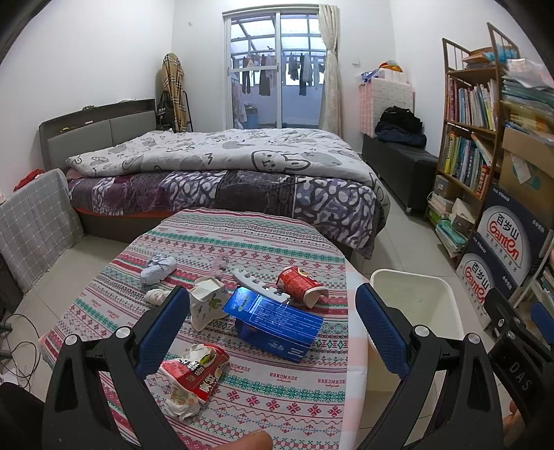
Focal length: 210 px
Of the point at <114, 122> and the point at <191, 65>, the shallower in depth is the point at <114, 122>.
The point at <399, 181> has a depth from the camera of 1.31m.
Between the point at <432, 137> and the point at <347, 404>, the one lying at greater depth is the point at <432, 137>.
